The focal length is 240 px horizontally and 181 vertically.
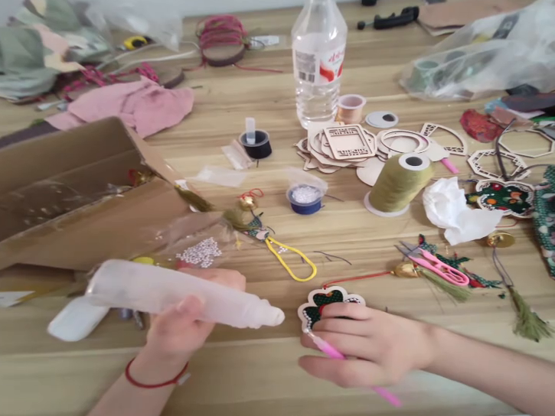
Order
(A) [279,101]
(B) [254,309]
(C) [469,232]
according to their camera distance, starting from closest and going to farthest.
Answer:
1. (B) [254,309]
2. (C) [469,232]
3. (A) [279,101]

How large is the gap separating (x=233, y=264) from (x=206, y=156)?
0.25 m

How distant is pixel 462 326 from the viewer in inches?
9.15

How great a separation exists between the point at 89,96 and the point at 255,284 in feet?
1.72

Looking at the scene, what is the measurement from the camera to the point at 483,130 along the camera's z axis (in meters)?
0.38

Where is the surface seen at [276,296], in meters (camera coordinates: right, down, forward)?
(-0.001, 0.143, 0.284)

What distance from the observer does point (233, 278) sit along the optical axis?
18.5 centimetres

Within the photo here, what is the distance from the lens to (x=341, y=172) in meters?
0.37

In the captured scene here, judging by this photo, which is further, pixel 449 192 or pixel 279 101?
pixel 279 101

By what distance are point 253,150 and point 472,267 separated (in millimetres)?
382

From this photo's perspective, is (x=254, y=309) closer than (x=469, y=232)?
Yes

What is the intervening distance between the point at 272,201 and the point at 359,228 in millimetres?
140

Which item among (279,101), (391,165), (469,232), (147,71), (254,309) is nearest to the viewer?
(254,309)

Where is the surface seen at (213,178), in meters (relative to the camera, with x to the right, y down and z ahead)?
(-0.104, -0.062, 0.408)

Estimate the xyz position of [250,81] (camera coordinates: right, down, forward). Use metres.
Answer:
(-0.056, -0.359, 0.553)

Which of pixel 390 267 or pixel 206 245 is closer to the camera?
pixel 390 267

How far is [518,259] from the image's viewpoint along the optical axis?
261mm

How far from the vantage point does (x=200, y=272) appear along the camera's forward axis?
0.19 m

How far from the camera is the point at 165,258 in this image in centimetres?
33.8

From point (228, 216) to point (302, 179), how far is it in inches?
5.32

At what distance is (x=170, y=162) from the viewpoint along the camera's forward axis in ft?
1.44

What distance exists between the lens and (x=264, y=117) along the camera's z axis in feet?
1.58

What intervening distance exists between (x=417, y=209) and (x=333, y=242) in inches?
5.42
